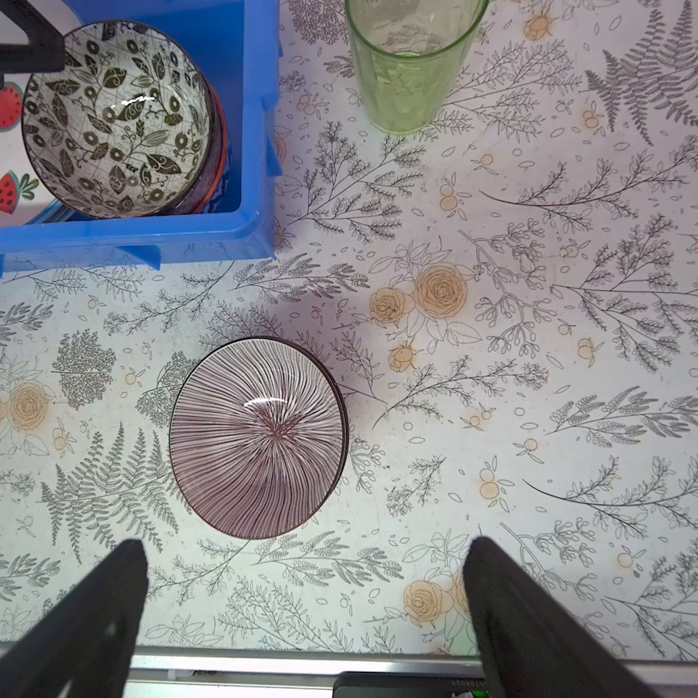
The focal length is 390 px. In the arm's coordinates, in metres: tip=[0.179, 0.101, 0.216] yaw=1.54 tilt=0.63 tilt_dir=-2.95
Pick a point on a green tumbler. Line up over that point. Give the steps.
Green tumbler: at (412, 61)
Spot straight below the gripper: (340, 467)
Gap right in the image ≈ 0.047 m
Gap up in the image ≈ 0.217 m
Image right, in the arm's axes = (cos(yaw), sin(yaw)) = (cos(1.54), sin(1.54)) = (0.031, 1.000)
Image up, in the arm's axes = (-sin(yaw), cos(yaw)) = (-1.000, 0.031)
Move = gap right × image right + gap up × image up = 0.047 × (0.031, 1.000) + 0.217 × (-1.000, 0.031) = (-0.216, 0.054) m
Goal = tip + move = (0.179, 0.101) + (-0.216, 0.054) = (-0.037, 0.155) m
Distance to move = √((-0.216)² + 0.054²) = 0.223 m
Lined up to begin with (within 0.02 m)? 0.223 ≥ 0.02, so no
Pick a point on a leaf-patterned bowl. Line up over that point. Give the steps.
Leaf-patterned bowl: at (117, 117)
Spot straight below the gripper: (340, 467)
Gap right in the image ≈ -0.157 m
Gap up in the image ≈ 0.226 m
Image right, in the arm's axes = (cos(yaw), sin(yaw)) = (cos(1.54), sin(1.54)) = (0.031, 1.000)
Image up, in the arm's axes = (-sin(yaw), cos(yaw)) = (-1.000, 0.031)
Move = gap right × image right + gap up × image up = -0.157 × (0.031, 1.000) + 0.226 × (-1.000, 0.031) = (-0.231, -0.150) m
Goal = tip + move = (0.179, 0.101) + (-0.231, -0.150) = (-0.052, -0.049) m
Distance to move = √((-0.231)² + (-0.150)²) = 0.275 m
Lined up to begin with (within 0.02 m)? 0.275 ≥ 0.02, so no
